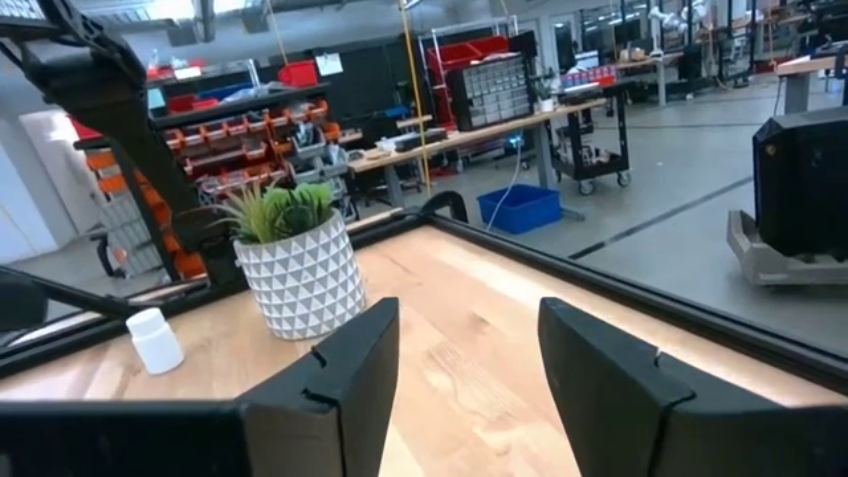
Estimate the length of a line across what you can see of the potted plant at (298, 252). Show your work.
True size ≈ 12.4 cm
Endpoints: (246, 277), (346, 231)
Size in the image = √((346 − 246)² + (277 − 231)²) = 110 px
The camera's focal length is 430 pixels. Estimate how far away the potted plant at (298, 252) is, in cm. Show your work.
Depth = focal length × true size / size in the image = 430 × 12.4 / 110 = 48.5 cm
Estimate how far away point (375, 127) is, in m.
3.487
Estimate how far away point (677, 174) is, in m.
3.200
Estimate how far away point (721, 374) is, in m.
0.311
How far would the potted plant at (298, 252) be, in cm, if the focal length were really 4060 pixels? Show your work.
Depth = focal length × true size / size in the image = 4060 × 12.4 / 110 = 457.7 cm
